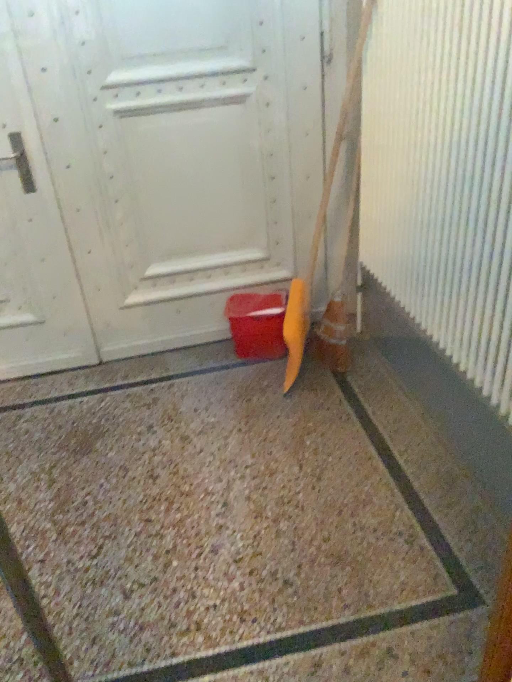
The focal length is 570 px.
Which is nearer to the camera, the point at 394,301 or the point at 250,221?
the point at 250,221

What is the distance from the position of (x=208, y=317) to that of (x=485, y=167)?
0.84 metres

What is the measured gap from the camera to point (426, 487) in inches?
77.1

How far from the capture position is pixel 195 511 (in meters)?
2.00

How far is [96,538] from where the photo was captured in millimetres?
1900

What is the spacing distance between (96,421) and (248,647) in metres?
1.24

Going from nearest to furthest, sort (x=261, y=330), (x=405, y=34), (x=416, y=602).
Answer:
(x=261, y=330) → (x=416, y=602) → (x=405, y=34)

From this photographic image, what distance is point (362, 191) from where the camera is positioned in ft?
8.05

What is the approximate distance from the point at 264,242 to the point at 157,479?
131 cm

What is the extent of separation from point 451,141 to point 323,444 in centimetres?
114

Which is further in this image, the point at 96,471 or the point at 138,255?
the point at 96,471

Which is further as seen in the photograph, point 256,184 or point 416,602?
point 416,602

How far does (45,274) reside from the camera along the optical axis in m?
0.81

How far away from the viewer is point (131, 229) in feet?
3.48

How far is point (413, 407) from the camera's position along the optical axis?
7.62 ft

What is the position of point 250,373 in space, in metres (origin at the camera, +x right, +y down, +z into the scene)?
(-0.01, 0.09, 1.31)

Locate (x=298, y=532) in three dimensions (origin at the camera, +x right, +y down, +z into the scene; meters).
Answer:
(0.14, 0.64, 1.84)

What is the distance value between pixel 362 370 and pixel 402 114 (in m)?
1.15

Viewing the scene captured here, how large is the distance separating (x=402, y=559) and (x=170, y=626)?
709 mm

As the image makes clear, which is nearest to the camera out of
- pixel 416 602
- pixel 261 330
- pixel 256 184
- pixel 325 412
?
pixel 256 184

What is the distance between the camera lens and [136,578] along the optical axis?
175 centimetres

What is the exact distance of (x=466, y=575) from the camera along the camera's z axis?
1.65 meters

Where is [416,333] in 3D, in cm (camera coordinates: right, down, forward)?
(65, 0, 230)
